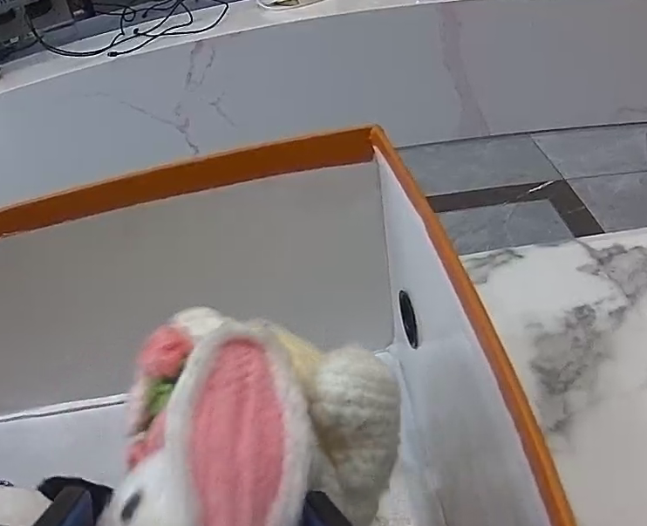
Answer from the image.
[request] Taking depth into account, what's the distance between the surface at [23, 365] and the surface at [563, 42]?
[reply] 126cm
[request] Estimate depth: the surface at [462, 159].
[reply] 130cm
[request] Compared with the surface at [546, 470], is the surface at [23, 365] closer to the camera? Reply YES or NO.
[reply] NO
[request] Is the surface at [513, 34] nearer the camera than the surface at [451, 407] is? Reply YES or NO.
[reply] NO
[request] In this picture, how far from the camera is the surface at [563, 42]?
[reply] 124cm
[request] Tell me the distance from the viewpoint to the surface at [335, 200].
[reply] 26cm
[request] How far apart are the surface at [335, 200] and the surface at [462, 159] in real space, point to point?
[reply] 109cm
